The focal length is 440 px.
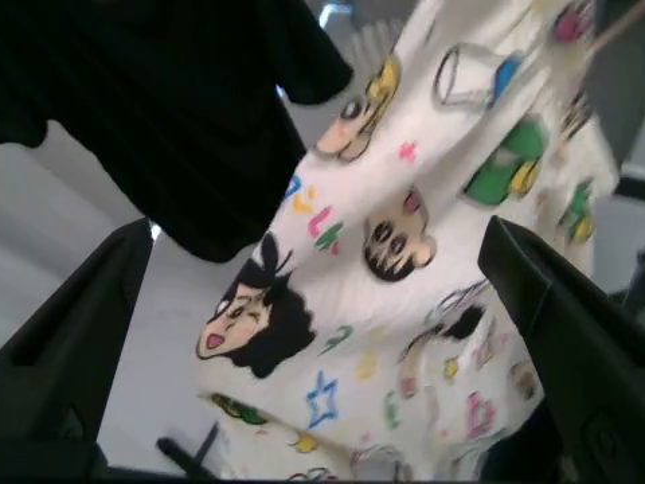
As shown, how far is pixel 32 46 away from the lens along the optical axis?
1.717 ft

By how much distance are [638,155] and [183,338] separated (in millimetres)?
1257

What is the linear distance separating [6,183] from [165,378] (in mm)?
716

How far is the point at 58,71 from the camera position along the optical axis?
0.56 meters

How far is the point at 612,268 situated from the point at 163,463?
1199 millimetres

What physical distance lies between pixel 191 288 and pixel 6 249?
0.55 metres

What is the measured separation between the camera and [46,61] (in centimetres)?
54.1

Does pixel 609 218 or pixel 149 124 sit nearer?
pixel 149 124

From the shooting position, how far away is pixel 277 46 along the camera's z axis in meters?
0.54

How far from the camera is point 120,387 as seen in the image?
127.2 centimetres

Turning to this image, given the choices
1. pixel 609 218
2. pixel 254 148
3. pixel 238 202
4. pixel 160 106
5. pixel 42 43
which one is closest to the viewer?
pixel 42 43

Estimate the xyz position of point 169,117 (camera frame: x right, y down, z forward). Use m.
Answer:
(-0.226, -0.185, 0.630)

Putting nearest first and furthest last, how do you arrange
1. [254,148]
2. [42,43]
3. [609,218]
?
[42,43]
[254,148]
[609,218]

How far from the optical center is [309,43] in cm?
54.8

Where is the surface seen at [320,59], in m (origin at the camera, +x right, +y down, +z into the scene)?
(-0.003, -0.236, 0.567)

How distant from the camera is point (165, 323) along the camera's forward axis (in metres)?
1.36

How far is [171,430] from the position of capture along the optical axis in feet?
3.82

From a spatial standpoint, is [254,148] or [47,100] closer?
[47,100]

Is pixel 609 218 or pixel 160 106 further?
pixel 609 218

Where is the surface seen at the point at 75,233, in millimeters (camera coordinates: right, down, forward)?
(-816, -29, 1376)

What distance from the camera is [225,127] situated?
0.66m

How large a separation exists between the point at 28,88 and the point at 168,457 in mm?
934

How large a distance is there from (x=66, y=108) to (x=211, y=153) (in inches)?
8.70
